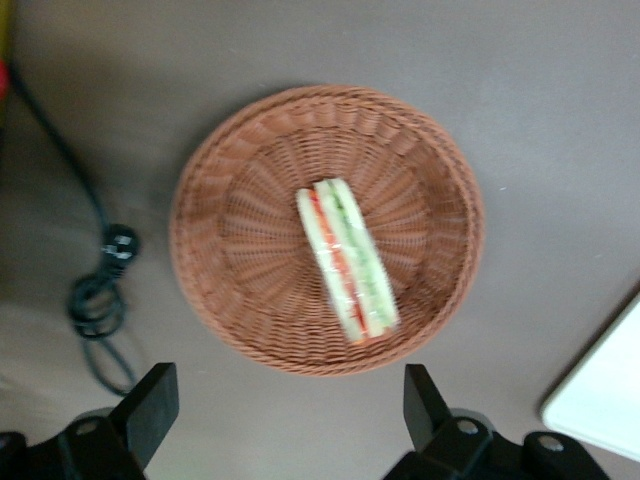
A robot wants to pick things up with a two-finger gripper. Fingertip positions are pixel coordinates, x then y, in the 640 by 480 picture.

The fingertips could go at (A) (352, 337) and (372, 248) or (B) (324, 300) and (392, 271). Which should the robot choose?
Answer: B

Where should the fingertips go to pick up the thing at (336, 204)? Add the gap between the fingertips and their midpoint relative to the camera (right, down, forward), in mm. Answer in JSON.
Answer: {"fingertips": [[324, 297], [389, 267]], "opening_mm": 61, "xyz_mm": [29, 32, 334]}

